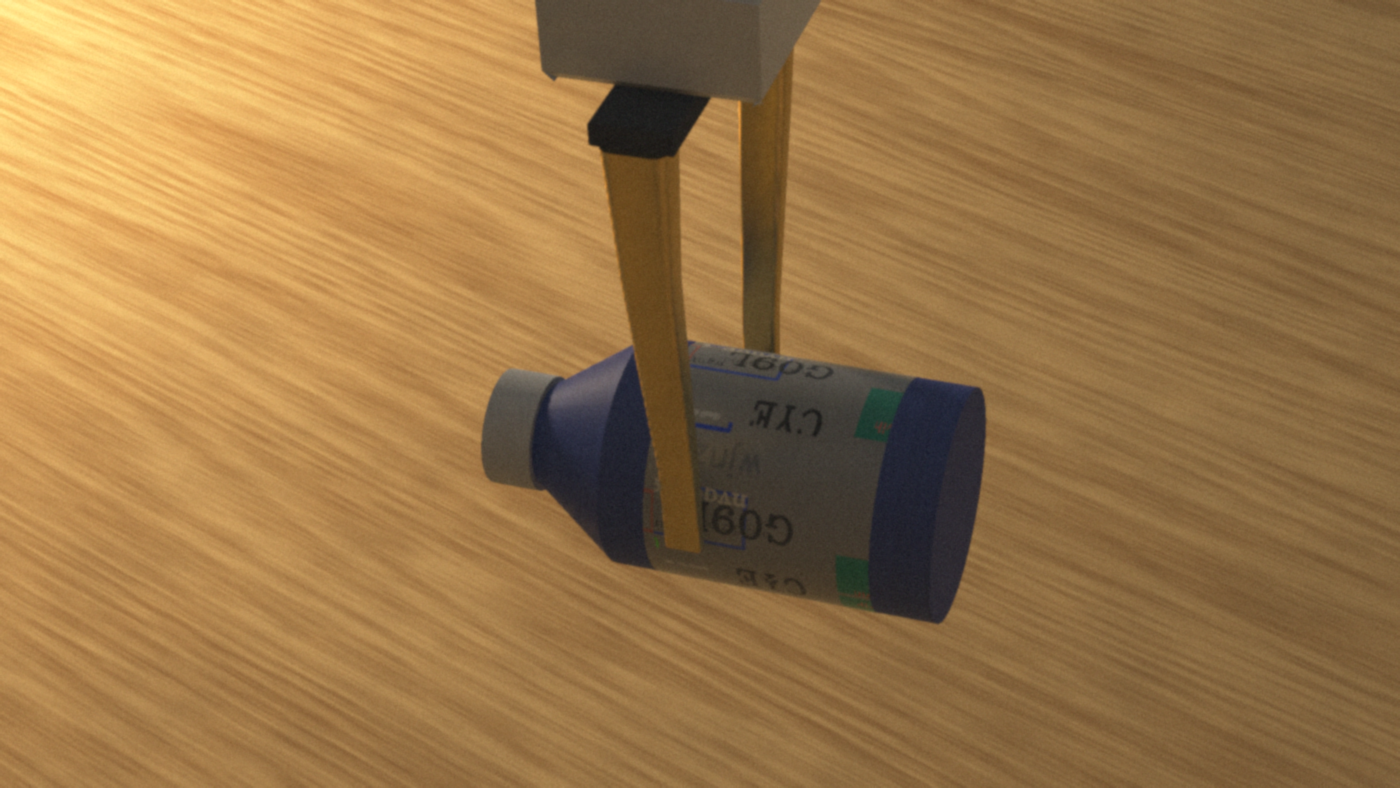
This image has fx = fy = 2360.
### What's the z-distance of the surface at (833, 20) from the camera? A rough figure will do. Write numbers in words.
one hundred forty-eight centimetres

### Are the camera and the surface at (811, 22) separated by more than 320 centimetres?
no

### Estimate the distance that separates the surface at (27, 741) and the bottle located at (772, 473). A rough figure will do. Write numbers in words.
fifty-one centimetres

### Measure the surface at (716, 590) to the surface at (385, 82), straight line. A rough figure will do. Write numbers in words.
forty-eight centimetres

### Who is nearer to the camera, the surface at (137, 781) or the bottle located at (772, 473)?
the bottle located at (772, 473)

### What's the z-distance of the surface at (1070, 502) from the camera? A rough figure will do. Write numbers in words.
one hundred eleven centimetres

